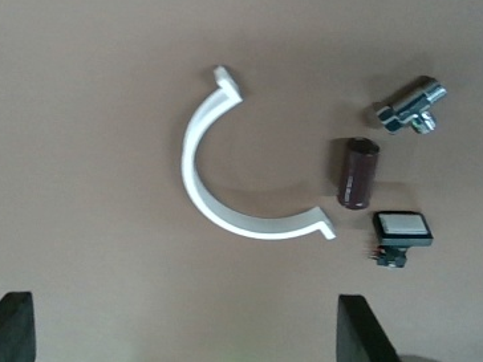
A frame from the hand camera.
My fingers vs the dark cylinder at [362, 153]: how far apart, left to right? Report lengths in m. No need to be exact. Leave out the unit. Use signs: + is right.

0.14

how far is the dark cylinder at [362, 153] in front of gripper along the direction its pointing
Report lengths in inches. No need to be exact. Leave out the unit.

11

